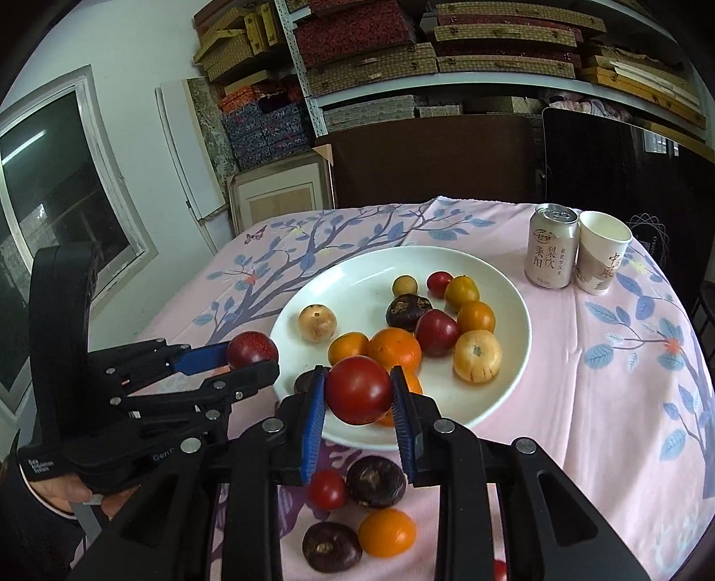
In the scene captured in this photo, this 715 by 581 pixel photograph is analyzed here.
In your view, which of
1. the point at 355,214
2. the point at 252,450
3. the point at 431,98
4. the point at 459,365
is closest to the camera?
the point at 252,450

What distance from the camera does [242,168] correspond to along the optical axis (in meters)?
1.359

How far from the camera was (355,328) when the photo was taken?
30.2 centimetres

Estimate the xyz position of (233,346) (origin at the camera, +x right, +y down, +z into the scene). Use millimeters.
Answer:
(-88, 29, 177)

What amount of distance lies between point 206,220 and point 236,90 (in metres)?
0.762

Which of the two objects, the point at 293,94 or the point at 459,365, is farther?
the point at 293,94

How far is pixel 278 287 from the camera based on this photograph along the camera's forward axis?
406 millimetres

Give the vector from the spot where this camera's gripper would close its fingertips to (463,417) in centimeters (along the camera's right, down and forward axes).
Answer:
(7.4, 4.4, 4.8)

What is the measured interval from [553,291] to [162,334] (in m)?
0.591

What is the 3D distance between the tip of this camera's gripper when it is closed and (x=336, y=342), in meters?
0.116

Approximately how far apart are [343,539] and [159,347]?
0.622ft

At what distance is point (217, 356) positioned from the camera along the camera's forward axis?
7.18 inches

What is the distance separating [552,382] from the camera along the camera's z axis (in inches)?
7.61

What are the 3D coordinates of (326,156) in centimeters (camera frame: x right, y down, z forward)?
(-13.7, -62.6, 103.5)

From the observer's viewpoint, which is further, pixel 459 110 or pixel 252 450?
pixel 459 110

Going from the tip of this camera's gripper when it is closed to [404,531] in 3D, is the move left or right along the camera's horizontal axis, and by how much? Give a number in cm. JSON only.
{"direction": "right", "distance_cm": 2.7}

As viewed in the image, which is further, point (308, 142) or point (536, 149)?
point (308, 142)

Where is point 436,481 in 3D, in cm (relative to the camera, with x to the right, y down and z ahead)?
(2.2, 5.0, 6.5)

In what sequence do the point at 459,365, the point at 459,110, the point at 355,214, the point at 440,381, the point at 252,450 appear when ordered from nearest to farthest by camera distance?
the point at 252,450 → the point at 459,365 → the point at 440,381 → the point at 355,214 → the point at 459,110

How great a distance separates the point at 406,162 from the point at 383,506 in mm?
1092

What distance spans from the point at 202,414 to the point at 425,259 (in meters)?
0.298

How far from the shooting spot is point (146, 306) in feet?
3.412

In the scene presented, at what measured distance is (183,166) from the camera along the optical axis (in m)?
1.076

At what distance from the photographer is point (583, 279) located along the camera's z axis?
0.247 m

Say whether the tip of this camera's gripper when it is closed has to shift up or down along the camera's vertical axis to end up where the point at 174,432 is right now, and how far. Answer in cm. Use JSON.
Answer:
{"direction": "down", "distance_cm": 1.8}

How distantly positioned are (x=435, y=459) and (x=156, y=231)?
1.461m

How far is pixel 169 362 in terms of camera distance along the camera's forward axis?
15.8cm
